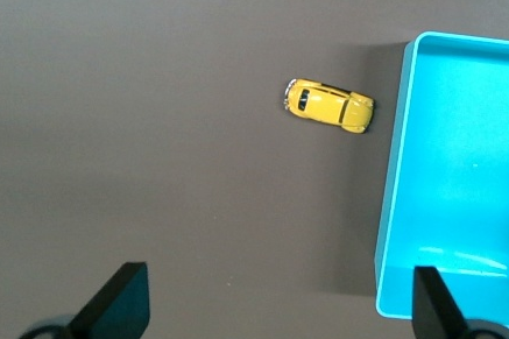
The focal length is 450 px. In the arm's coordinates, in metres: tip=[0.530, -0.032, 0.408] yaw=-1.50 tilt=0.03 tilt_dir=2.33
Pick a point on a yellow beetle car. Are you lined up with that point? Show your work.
Yellow beetle car: pixel (320, 103)
Where the gripper would land: (310, 117)
Error right in the image: about 0.013 m
Error up in the image: about 0.019 m
Image right, in the arm's axes = (cos(yaw), sin(yaw)) = (cos(-1.50), sin(-1.50)) = (0.071, -0.997)
Image up, in the arm's axes = (-sin(yaw), cos(yaw)) = (0.997, 0.071)
Move = error right * image right + error up * image up = 0.013 * (0.071, -0.997) + 0.019 * (0.997, 0.071) = (0.020, -0.012) m
New position = tip + move = (0.530, -0.032) + (0.020, -0.012) = (0.550, -0.044) m
Length of the move = sqrt(0.020^2 + (-0.012)^2) = 0.023 m
Lined up (within 0.02 m)? 0.023 >= 0.02, so no
